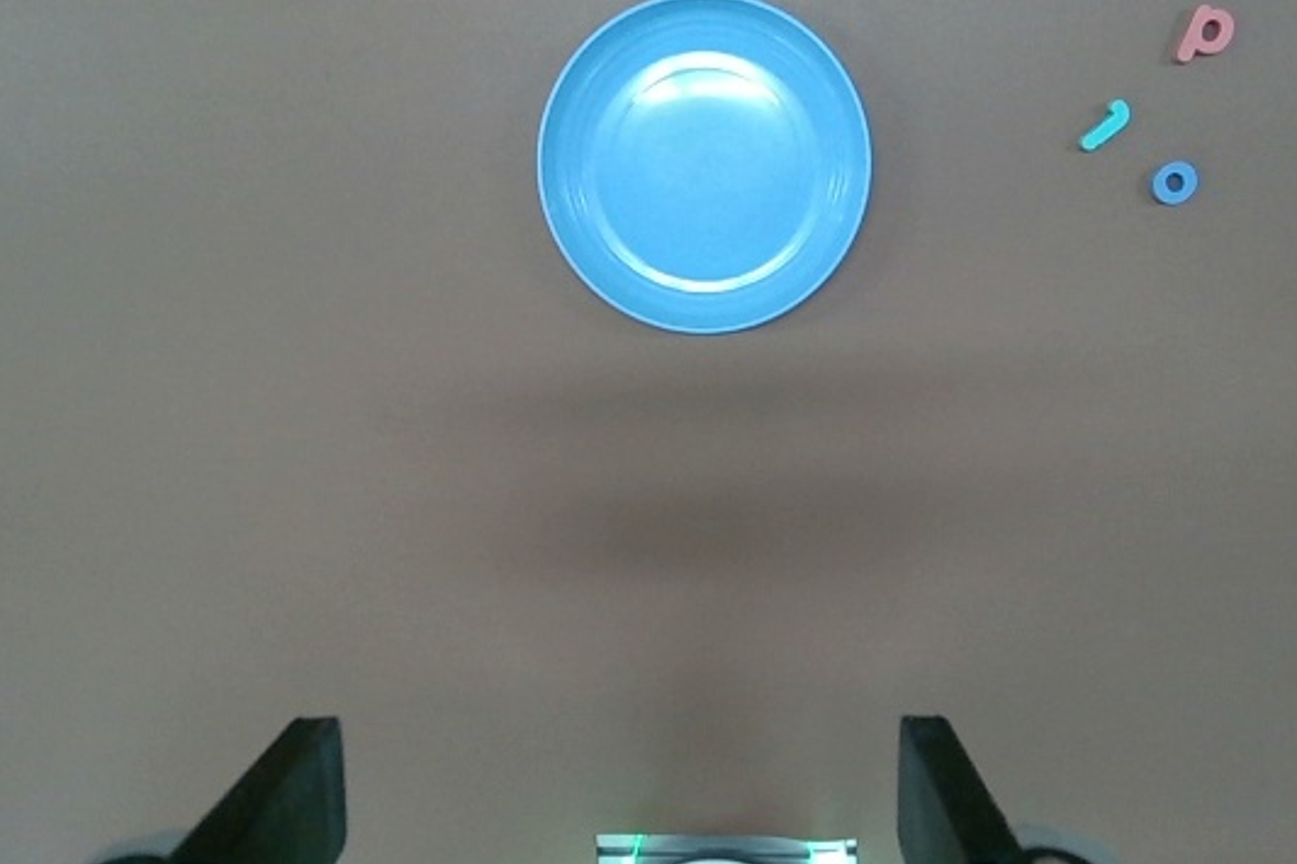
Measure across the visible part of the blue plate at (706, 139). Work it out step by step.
Actual size ≈ 19.7 cm
Edges: (538, 163), (869, 163)
Apparent size = 869 − 538 = 331 px
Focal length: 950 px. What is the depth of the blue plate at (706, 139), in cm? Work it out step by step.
Depth = focal length × actual size ÷ apparent size = 950 × 19.7 ÷ 331 = 56.5 cm
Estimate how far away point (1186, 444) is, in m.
0.601
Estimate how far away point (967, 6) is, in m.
0.547
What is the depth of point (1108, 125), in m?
0.552
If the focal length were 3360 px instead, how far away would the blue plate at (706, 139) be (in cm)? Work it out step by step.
Depth = focal length × actual size ÷ apparent size = 3360 × 19.7 ÷ 331 = 200.0 cm
